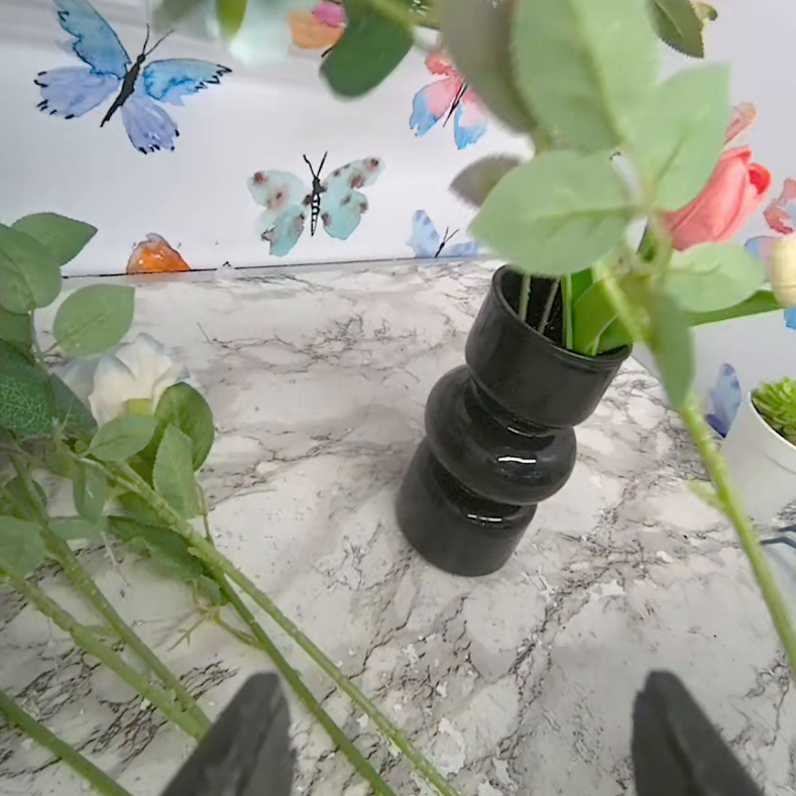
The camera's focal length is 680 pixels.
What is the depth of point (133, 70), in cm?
51.4
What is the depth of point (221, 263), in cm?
65.7
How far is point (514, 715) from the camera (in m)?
0.391
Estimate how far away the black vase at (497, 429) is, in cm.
42.2
